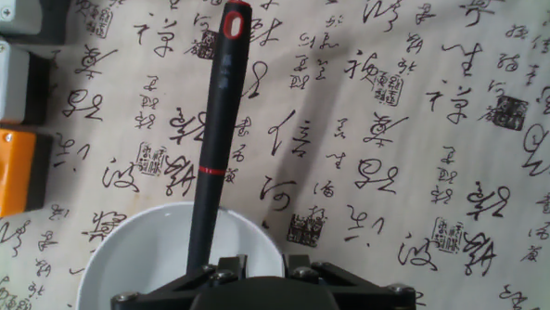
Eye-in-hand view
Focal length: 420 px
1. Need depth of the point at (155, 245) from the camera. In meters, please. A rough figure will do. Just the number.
0.40
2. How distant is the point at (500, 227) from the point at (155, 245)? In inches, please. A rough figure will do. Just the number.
13
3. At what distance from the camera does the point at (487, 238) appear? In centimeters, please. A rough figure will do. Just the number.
42
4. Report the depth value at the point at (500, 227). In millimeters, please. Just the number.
417
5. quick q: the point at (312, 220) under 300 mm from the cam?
Nope
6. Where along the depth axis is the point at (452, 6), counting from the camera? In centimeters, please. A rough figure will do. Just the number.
42
